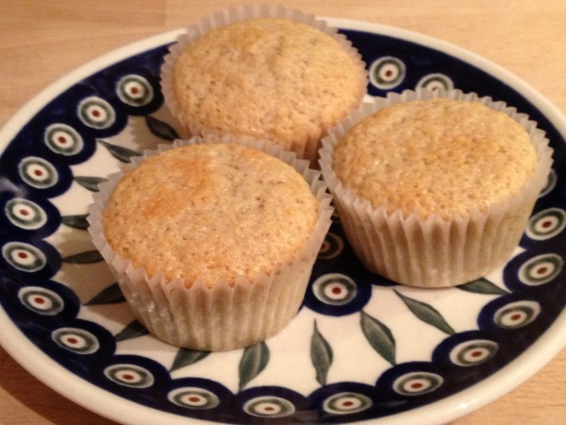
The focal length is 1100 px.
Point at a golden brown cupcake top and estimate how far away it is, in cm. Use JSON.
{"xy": [210, 214], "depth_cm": 31.6}
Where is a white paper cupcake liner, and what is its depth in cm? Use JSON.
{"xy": [219, 300], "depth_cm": 30.8}
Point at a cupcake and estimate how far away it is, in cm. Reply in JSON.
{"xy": [212, 240], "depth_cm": 31.0}
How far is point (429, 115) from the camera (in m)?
0.352
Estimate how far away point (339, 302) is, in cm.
34.0
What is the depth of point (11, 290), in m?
0.322
